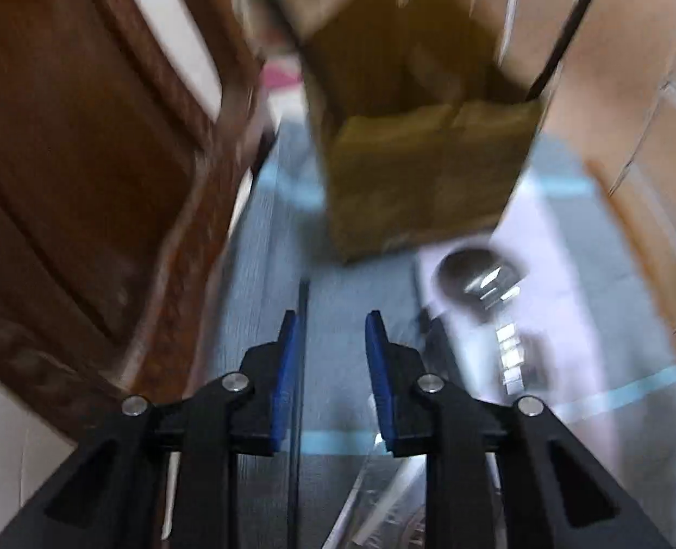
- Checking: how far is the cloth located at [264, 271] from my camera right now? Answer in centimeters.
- Close to 24.9 cm.
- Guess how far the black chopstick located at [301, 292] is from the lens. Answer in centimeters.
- Roughly 24.1 cm.
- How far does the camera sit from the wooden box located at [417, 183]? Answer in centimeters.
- The wooden box located at [417, 183] sits about 20.5 cm away.
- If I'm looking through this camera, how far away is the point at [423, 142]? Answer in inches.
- Estimated at 6.9 in.
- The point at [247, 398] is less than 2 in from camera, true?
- no
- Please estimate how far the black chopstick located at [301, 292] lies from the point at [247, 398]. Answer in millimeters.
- About 165 mm.
